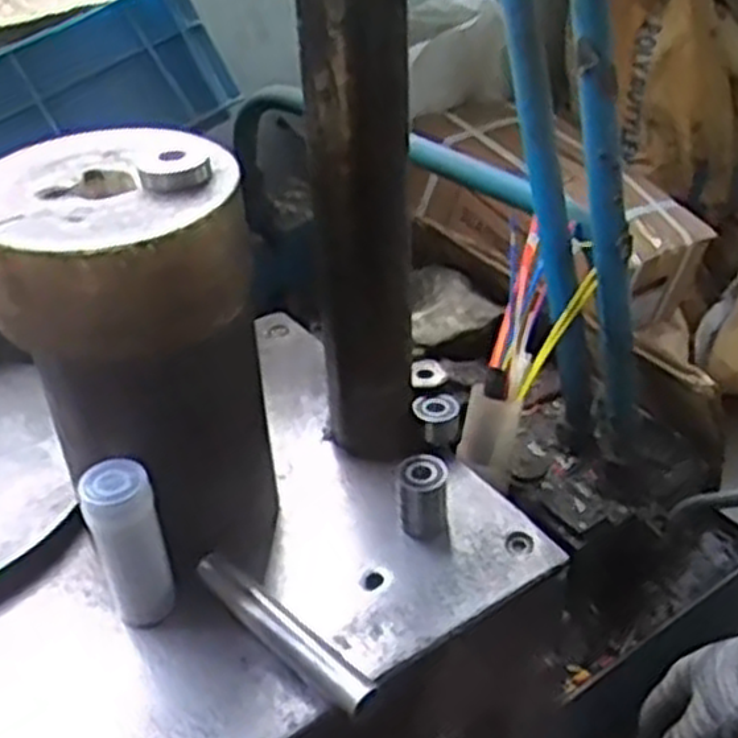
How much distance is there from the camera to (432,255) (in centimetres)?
112.5

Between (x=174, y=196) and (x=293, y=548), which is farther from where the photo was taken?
(x=293, y=548)

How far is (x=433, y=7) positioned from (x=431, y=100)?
5.02 inches

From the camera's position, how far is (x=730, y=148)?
1.489 m

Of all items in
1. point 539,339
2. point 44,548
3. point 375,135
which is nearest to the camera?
point 375,135

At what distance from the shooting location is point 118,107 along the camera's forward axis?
0.821 meters

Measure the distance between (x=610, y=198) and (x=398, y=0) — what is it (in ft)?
0.718

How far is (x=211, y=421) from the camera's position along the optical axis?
59.0 centimetres

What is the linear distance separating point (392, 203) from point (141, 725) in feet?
1.157

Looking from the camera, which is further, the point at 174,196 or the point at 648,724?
the point at 648,724

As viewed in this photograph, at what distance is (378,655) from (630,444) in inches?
12.76

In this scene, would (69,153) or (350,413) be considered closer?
(69,153)

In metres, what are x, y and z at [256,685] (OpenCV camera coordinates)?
(-0.067, 0.190, 0.578)

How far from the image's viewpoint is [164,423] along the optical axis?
0.566m

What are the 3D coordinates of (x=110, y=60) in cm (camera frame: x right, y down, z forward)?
(-21.3, -25.5, 81.7)

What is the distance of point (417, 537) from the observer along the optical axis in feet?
2.190

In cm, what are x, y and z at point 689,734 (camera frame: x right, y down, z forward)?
(19.4, 22.1, 57.1)

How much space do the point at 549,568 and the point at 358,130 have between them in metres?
0.310

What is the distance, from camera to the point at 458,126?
4.469ft

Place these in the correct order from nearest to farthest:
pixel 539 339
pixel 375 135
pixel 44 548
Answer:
pixel 375 135, pixel 44 548, pixel 539 339

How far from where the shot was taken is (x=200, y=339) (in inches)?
21.71

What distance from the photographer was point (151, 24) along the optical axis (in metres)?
0.824

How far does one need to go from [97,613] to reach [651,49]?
1.116 meters
